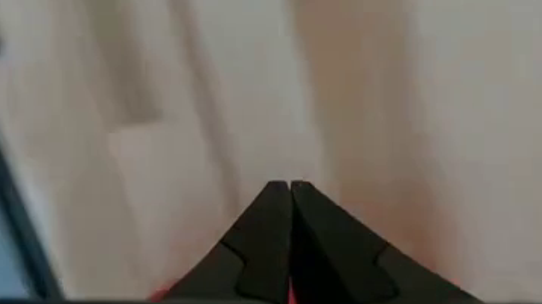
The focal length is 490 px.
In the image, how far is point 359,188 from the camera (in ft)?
0.62

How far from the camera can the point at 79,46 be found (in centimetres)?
18.7

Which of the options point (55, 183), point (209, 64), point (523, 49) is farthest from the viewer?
point (55, 183)

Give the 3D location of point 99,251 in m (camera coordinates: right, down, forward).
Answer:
(-0.078, 0.045, 0.222)

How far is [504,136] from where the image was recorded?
0.17 m

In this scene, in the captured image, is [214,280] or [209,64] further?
[209,64]

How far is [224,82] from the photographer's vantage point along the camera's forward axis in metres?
0.18

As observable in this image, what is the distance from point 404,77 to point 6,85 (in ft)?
0.52

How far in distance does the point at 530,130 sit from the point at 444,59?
38mm

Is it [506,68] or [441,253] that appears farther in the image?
[441,253]

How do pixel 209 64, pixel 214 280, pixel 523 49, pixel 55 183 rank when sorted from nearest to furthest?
pixel 214 280
pixel 523 49
pixel 209 64
pixel 55 183

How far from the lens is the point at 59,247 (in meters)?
0.23

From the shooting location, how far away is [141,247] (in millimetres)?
217

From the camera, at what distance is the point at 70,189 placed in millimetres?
213

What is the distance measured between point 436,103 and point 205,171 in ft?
0.30

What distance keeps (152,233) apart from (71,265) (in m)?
0.05

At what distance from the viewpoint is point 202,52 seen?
7.05 inches

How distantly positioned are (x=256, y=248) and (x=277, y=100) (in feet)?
0.37

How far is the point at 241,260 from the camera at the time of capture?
0.07 metres

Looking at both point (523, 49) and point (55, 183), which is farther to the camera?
point (55, 183)

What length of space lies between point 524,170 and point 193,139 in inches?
4.70

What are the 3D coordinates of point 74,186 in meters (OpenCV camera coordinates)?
(-0.086, 0.015, 0.212)

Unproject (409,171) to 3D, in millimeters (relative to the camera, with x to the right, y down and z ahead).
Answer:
(50, 7, 182)
